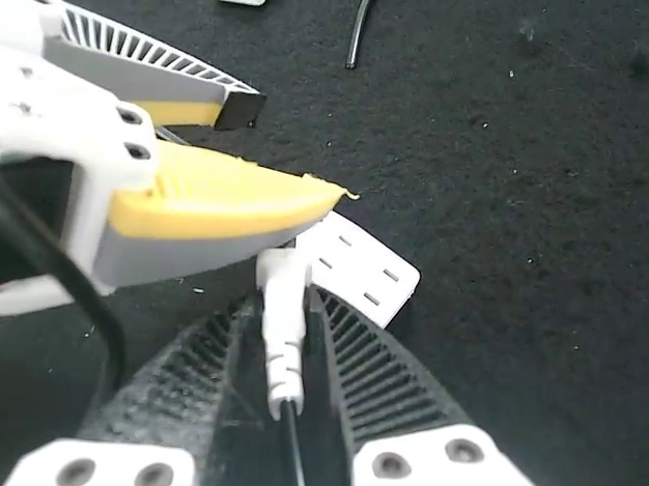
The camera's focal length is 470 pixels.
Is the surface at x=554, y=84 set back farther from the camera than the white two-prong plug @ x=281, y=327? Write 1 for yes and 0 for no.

1

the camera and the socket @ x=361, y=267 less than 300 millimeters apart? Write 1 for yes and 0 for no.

1

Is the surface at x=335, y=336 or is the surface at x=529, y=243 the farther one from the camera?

My answer is the surface at x=529, y=243.

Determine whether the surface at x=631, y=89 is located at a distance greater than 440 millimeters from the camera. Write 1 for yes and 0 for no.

0

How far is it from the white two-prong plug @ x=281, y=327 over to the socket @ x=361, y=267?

It's about 62 millimeters.

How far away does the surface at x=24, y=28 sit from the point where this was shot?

About 98 millimeters.

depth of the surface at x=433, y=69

Looks like 245 millimeters.

